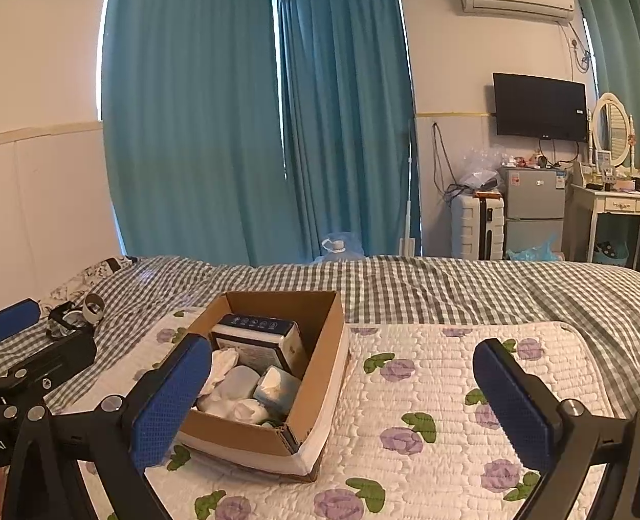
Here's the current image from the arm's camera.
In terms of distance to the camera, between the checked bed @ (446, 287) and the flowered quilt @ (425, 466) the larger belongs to the checked bed.
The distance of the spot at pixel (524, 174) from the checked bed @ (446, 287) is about 1398 mm.
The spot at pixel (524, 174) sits 1471 mm from the camera.
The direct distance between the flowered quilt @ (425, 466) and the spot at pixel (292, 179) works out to 2205 mm.
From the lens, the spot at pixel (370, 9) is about 1747 mm away.
